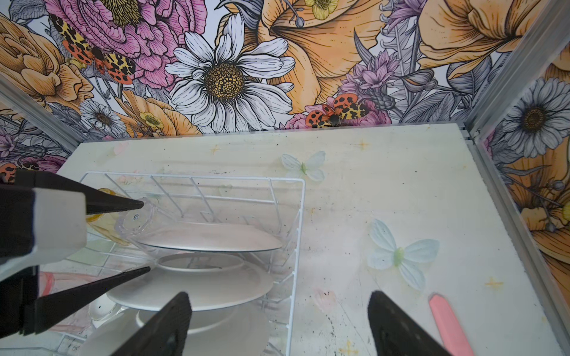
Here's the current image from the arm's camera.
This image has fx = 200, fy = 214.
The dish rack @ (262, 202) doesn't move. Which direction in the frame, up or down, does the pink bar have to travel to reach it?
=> Up.
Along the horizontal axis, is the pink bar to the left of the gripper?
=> No.
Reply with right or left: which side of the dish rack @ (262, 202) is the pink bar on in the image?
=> Right.
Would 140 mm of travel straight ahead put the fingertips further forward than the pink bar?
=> Yes.
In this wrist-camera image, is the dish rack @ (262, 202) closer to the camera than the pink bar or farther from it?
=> Farther.
